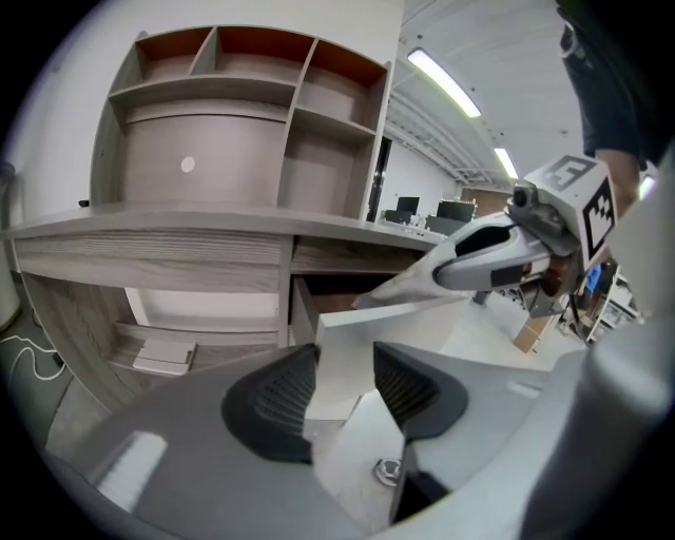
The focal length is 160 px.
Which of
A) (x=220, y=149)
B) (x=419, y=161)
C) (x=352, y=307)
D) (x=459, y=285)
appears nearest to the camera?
(x=459, y=285)

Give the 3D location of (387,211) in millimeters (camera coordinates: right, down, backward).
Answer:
(1043, -1219, -3256)

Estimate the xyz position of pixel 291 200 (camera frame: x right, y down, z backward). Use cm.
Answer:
(-15.7, -22.1, -49.1)

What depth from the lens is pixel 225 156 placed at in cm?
36.0

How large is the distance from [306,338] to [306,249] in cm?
9.1

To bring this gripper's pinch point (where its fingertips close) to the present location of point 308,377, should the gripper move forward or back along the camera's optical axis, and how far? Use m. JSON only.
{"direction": "back", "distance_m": 0.018}

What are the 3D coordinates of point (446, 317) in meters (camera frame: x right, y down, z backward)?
(0.115, 0.054, -0.148)

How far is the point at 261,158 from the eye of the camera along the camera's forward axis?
404 millimetres

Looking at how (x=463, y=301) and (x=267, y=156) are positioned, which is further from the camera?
(x=267, y=156)

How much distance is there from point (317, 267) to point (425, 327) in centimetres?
12.5

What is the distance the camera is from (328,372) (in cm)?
10.7

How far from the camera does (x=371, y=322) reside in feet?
0.327

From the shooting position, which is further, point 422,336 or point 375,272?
point 375,272

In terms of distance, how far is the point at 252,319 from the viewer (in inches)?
6.84

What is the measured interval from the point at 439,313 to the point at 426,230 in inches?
102.50

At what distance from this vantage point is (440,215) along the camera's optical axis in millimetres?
2133

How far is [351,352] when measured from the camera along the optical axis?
0.105 m

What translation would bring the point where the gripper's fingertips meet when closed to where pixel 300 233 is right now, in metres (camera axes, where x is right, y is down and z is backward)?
(-0.037, -0.078, -0.003)

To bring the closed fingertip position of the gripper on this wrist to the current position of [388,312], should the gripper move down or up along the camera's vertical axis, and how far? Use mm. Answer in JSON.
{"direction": "up", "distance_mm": 21}

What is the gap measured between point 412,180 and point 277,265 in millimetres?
4236

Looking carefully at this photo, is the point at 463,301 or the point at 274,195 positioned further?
the point at 274,195

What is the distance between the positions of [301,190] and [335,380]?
527 millimetres

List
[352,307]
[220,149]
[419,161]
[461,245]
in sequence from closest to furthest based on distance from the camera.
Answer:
[461,245]
[352,307]
[220,149]
[419,161]

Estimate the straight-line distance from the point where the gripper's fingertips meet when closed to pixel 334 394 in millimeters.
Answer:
69

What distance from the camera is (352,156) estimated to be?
1.629ft

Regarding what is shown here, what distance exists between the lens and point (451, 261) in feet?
0.416

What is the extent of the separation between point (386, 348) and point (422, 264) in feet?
0.284
